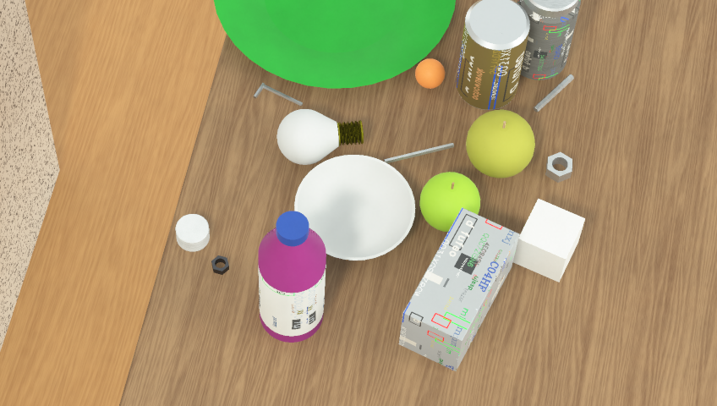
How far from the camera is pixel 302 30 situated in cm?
202.1

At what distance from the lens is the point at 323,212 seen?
191.2cm

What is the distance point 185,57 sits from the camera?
9.700ft

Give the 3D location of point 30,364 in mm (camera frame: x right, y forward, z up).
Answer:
(-473, 2690, -232)

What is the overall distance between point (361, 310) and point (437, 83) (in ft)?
0.89

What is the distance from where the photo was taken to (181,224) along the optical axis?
188.1 centimetres

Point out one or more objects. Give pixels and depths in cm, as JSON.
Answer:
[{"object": "bottle", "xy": [292, 279], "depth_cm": 172.9}]

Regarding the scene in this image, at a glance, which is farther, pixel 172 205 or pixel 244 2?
pixel 172 205

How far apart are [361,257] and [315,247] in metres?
0.14

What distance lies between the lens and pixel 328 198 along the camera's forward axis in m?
1.92

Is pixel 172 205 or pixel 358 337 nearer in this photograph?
pixel 358 337

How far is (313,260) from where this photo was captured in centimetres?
172.9

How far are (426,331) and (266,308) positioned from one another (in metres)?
0.16

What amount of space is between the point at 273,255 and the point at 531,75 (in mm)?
420

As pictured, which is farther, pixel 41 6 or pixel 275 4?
pixel 41 6

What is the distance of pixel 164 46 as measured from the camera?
2.96 meters

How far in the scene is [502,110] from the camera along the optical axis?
6.298 feet

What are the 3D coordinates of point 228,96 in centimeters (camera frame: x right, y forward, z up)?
(-13.8, 198.1, 11.4)
